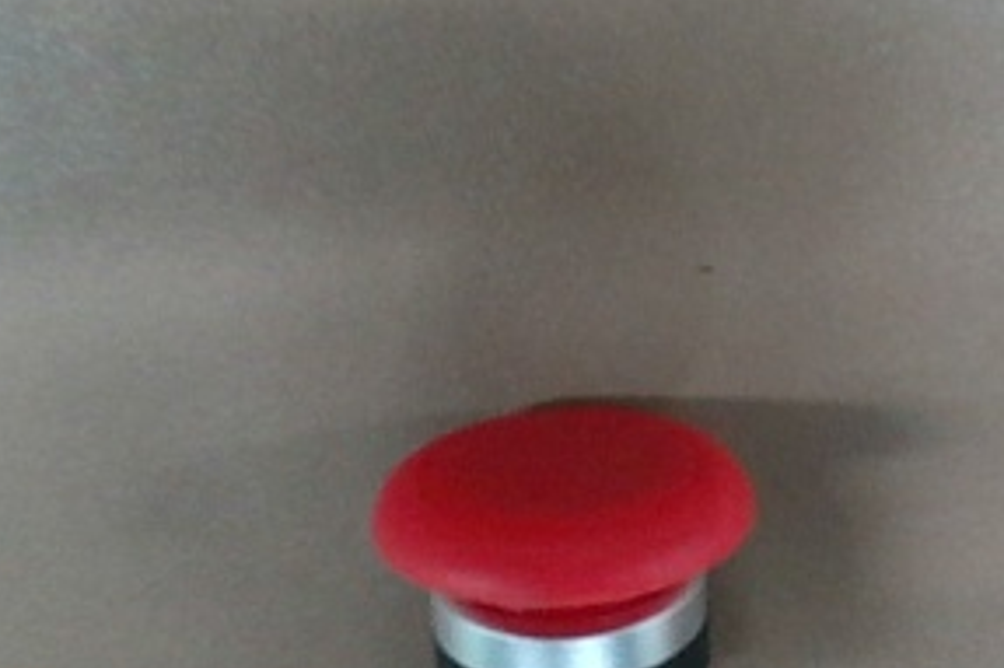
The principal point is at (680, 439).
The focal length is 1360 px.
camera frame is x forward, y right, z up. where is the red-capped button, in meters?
[0.133, -0.012, -0.008]
